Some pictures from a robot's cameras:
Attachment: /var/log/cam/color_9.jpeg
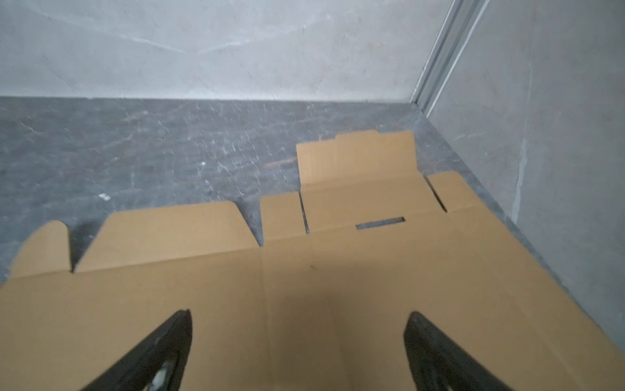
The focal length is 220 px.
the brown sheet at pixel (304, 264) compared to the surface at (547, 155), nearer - The brown sheet at pixel (304, 264)
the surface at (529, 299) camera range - 7.9 inches
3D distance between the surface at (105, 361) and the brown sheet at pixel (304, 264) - 6.3 inches
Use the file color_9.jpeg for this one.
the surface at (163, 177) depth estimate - 10.5 inches
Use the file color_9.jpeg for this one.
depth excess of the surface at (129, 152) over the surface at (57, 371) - 5.6 inches
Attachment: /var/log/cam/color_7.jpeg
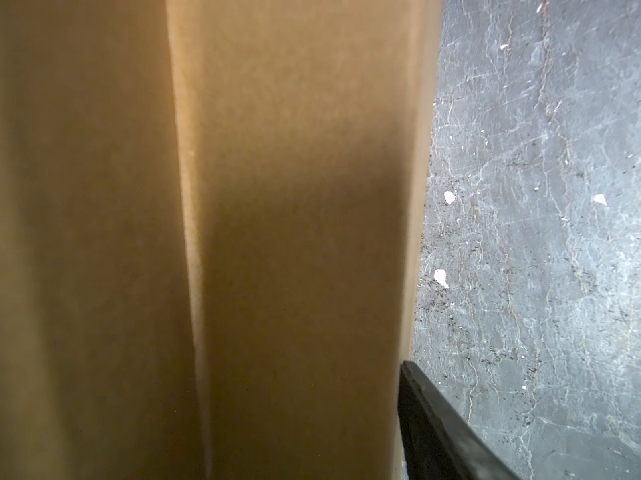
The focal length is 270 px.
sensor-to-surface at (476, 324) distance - 7.3 inches
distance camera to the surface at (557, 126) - 5.8 inches
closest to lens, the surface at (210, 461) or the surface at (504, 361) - The surface at (210, 461)
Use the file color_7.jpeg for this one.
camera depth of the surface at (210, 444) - 3.2 inches
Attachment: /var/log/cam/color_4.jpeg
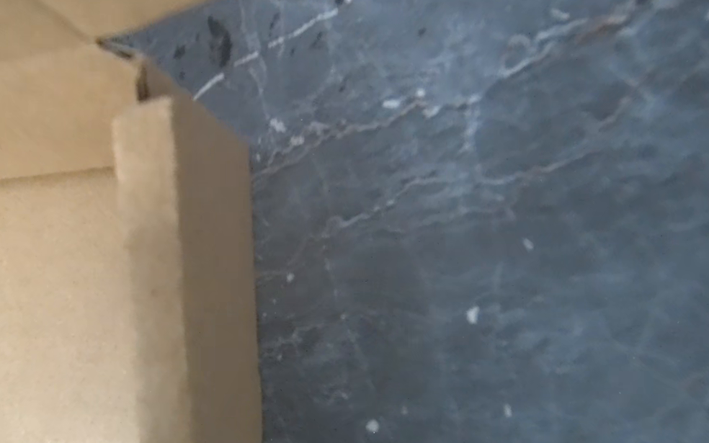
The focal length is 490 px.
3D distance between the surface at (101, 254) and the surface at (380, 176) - 2.6 inches
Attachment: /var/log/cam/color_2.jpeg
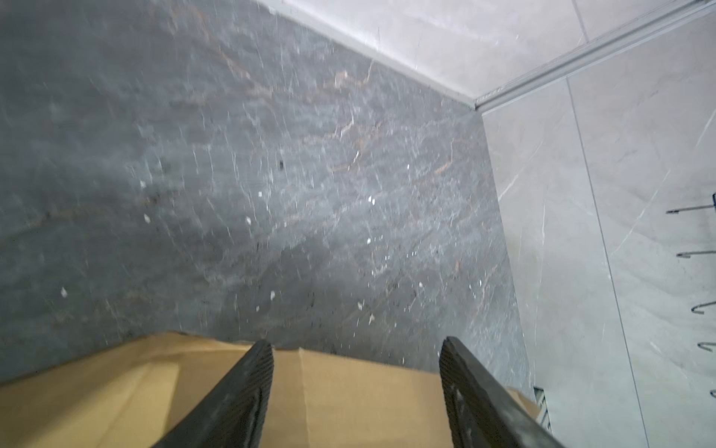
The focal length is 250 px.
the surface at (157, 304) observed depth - 7.2 inches
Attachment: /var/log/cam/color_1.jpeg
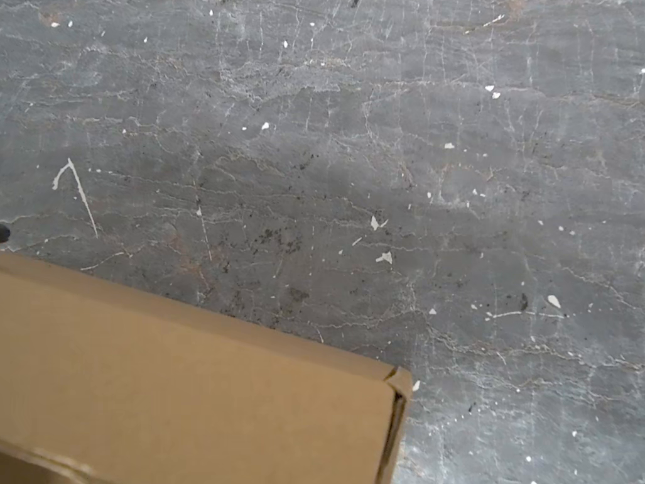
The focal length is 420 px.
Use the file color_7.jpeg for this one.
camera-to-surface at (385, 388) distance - 3.1 inches
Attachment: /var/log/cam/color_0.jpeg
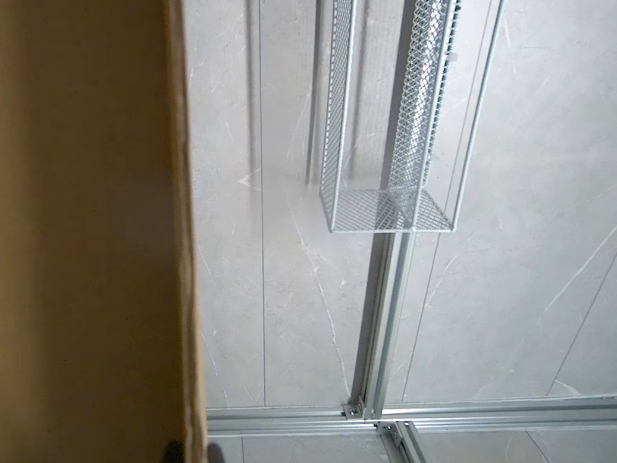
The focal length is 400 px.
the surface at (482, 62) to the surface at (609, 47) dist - 5.6 inches
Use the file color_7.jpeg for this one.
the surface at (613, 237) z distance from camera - 5.8 inches
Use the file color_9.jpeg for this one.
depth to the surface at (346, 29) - 14.5 inches
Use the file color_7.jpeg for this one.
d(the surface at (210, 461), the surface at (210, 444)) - 0.2 inches
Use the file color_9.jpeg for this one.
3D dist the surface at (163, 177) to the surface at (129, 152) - 2.9 inches
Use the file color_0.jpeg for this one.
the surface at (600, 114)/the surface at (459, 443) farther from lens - The surface at (459, 443)
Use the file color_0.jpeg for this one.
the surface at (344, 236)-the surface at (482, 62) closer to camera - The surface at (482, 62)
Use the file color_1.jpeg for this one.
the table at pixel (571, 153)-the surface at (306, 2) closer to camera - The table at pixel (571, 153)
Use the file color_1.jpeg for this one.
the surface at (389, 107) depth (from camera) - 12.5 inches
